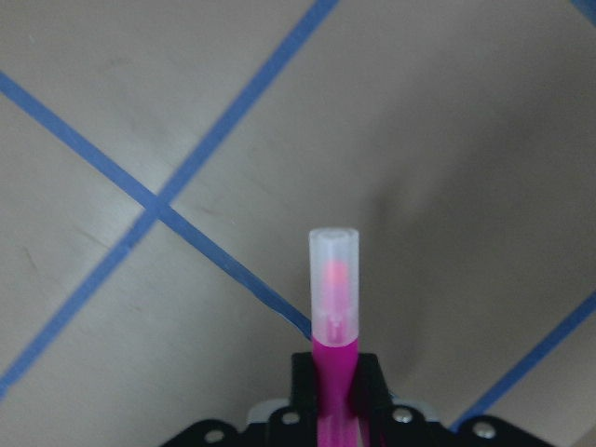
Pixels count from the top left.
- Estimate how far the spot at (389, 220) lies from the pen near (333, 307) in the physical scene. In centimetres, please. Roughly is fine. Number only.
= 13
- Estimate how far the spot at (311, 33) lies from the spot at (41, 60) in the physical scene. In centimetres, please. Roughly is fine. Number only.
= 15
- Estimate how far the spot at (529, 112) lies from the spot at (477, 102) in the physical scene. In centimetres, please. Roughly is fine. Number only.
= 3
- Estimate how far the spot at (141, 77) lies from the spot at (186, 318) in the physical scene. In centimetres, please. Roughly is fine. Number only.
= 14
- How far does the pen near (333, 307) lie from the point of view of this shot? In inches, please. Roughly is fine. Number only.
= 6
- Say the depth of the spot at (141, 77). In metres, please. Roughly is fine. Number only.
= 0.24
